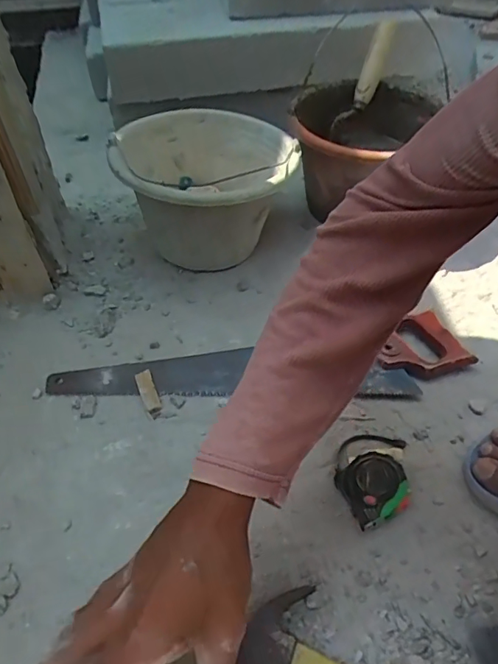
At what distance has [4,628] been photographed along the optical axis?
1.429ft

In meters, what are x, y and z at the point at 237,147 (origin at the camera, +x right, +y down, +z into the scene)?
(-0.018, -0.285, 0.758)

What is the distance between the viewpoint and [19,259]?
2.101 ft

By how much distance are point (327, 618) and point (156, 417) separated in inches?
10.71

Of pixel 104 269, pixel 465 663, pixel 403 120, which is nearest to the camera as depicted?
pixel 465 663

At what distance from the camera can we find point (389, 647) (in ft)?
1.384

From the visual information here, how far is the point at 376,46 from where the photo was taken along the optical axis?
2.418ft

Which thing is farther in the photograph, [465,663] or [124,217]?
[124,217]

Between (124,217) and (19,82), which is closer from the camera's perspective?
(19,82)

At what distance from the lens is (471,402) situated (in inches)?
22.73

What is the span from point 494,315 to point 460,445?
20.8 cm

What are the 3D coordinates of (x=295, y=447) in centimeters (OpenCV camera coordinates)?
(3.1, 7.9, 33.3)

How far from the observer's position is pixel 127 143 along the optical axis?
66.1 cm

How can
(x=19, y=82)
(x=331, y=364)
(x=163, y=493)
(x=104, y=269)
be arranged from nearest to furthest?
(x=331, y=364)
(x=163, y=493)
(x=19, y=82)
(x=104, y=269)

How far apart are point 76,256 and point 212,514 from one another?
1.760 feet

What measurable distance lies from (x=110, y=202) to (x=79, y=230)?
0.079 metres

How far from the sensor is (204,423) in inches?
22.25

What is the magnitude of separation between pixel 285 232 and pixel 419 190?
46.8 centimetres

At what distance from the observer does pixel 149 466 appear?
0.536 m

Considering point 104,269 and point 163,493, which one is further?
point 104,269

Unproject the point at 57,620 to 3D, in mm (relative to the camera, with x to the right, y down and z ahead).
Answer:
(-171, 257, 437)

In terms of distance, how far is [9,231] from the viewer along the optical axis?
0.606 metres

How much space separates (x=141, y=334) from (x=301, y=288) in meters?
0.349
